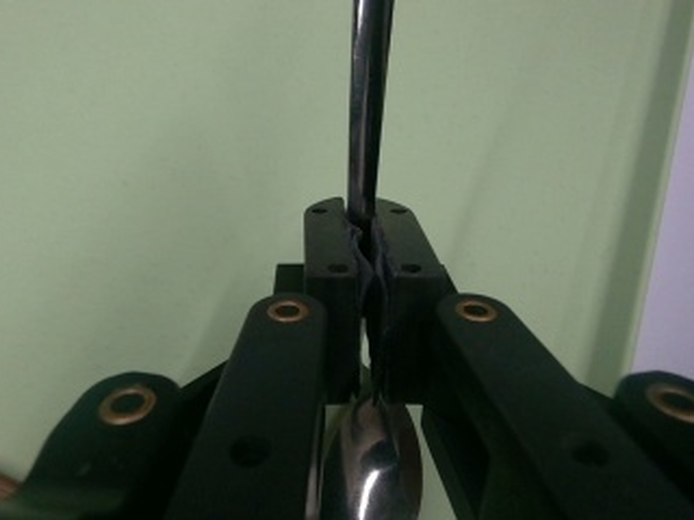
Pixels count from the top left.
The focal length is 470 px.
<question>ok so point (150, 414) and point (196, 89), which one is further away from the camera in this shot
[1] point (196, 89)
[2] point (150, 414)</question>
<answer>1</answer>
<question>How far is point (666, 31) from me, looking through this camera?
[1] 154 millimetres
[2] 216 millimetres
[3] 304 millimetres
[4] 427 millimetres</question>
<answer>2</answer>
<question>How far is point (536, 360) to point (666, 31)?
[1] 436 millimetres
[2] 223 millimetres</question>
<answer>2</answer>
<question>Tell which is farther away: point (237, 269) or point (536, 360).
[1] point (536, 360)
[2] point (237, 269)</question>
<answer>2</answer>
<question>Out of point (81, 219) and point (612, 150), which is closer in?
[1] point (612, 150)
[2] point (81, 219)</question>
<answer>2</answer>
